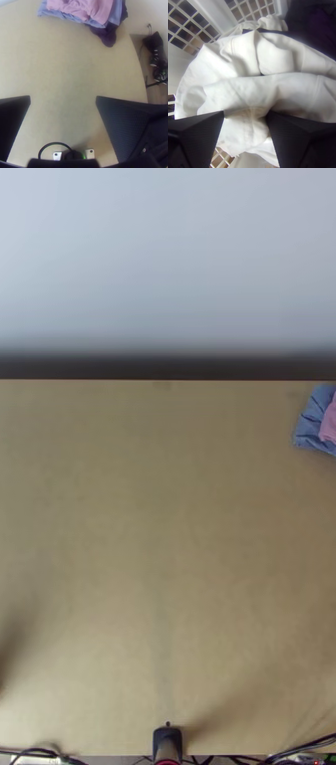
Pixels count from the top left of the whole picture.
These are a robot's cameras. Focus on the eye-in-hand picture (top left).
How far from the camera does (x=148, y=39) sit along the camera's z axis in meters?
1.297

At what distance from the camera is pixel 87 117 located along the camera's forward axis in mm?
285

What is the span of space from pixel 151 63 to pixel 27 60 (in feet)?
5.154

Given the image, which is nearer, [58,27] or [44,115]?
[44,115]

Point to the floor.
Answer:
(158, 95)

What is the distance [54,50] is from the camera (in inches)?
12.02

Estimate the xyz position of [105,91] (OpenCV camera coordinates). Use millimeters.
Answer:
(61, 21, 302)

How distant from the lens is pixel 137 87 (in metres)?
0.316

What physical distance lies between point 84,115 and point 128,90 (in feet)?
0.494

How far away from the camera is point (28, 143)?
0.823 ft

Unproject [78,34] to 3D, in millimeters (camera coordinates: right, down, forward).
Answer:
(-15, -161, 324)

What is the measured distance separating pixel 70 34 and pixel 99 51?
0.110 metres

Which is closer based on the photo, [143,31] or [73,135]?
[73,135]

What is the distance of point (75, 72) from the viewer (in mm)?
301

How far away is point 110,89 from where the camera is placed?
0.305 m

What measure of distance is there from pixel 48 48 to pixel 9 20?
24.7 cm

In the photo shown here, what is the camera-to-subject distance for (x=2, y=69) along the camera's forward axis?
0.904 ft

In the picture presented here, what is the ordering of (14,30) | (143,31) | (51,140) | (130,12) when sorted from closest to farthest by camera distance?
(51,140)
(14,30)
(130,12)
(143,31)
